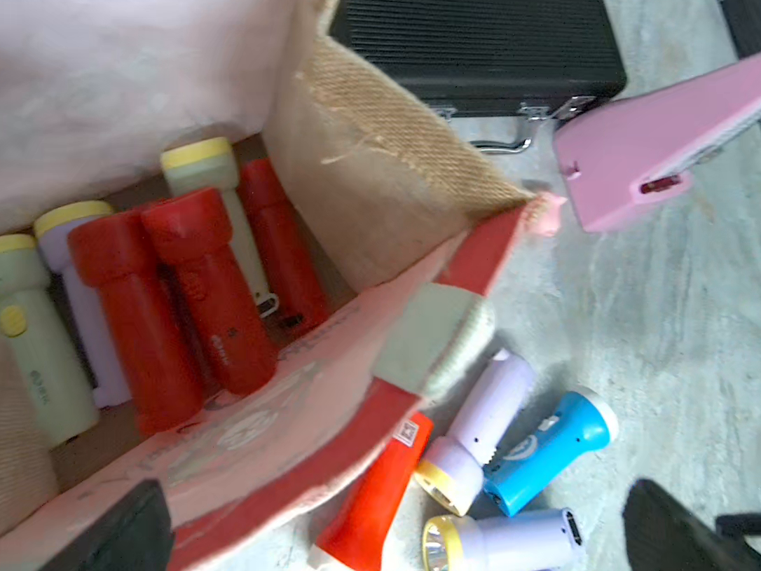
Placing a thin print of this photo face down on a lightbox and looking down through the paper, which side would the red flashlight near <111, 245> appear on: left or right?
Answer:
right
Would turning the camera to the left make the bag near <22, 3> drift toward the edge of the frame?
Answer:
no
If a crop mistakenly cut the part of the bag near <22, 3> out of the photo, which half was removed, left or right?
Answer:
left
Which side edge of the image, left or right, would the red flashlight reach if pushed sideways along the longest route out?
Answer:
right
